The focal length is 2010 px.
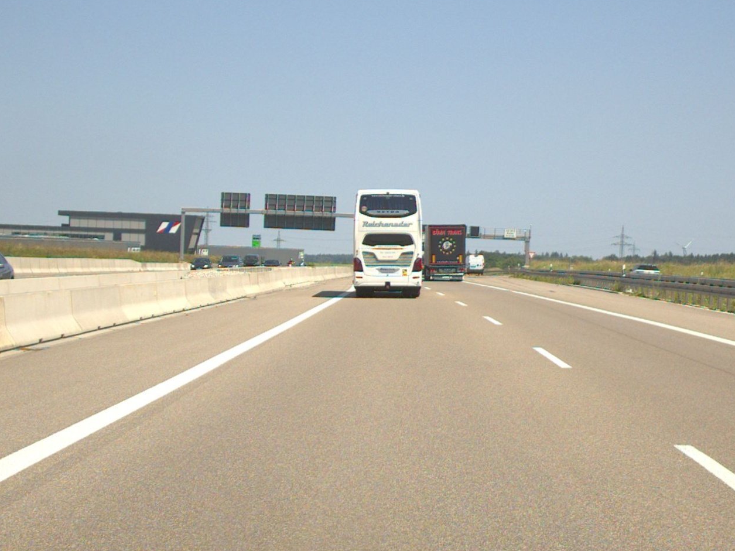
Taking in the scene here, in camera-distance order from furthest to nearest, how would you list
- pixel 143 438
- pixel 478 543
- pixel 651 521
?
pixel 143 438 → pixel 651 521 → pixel 478 543

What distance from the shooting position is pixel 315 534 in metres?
10.8

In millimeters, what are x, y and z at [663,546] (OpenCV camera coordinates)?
(1546, 1409, 10449)

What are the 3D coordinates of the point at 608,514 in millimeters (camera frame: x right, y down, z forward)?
(1425, 1404, 11835)

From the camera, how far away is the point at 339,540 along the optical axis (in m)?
10.6

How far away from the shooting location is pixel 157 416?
18601 mm

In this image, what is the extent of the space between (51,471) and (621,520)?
435 centimetres

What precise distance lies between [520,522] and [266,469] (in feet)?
10.5

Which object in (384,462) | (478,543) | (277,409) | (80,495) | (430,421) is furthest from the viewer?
(277,409)

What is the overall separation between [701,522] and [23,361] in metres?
16.6

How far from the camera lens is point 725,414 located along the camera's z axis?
63.3 feet

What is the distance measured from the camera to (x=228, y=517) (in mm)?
11520

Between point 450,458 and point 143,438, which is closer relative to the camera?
point 450,458

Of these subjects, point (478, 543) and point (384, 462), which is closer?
point (478, 543)

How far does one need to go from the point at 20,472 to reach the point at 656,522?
467 centimetres

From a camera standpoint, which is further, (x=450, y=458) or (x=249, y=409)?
(x=249, y=409)

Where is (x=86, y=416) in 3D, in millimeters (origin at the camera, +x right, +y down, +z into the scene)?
(-2589, 1290, 18568)

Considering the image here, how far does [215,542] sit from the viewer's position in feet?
34.5

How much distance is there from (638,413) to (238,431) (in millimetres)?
4246

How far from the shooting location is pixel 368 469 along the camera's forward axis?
1403 cm

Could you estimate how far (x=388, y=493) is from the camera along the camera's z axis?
41.8 ft

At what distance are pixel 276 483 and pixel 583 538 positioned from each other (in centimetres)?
306

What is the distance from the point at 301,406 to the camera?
19.6 m
